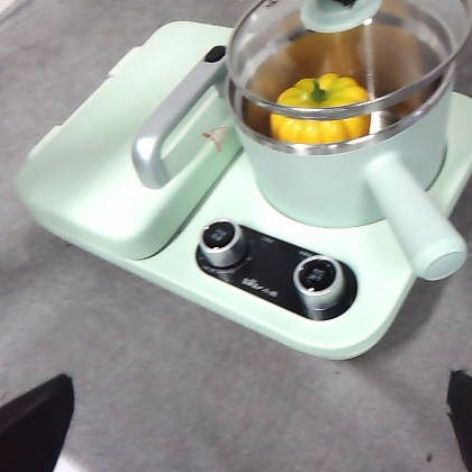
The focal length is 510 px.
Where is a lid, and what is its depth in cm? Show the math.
Position in the image: (393, 45)
Edges: (228, 59), (453, 59)
Size in pixels = 453 - 228 = 225 px
Physical size: about 15.5 cm
Depth = focal length * physical size / size in pixels = 510 * 15.5 / 225 = 35.1 cm
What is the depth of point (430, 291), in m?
0.40
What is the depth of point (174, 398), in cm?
39.7
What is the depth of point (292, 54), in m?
0.39
